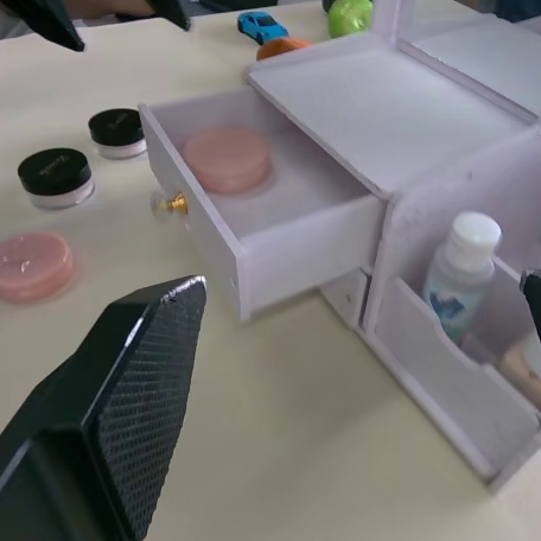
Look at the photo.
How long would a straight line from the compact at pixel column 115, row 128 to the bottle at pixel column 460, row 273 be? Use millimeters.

356mm

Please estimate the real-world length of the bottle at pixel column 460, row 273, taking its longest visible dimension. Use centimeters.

5.7cm

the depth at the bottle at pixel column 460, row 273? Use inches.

8.8in

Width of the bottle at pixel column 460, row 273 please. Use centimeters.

3.0cm

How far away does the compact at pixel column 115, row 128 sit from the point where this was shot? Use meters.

0.432m

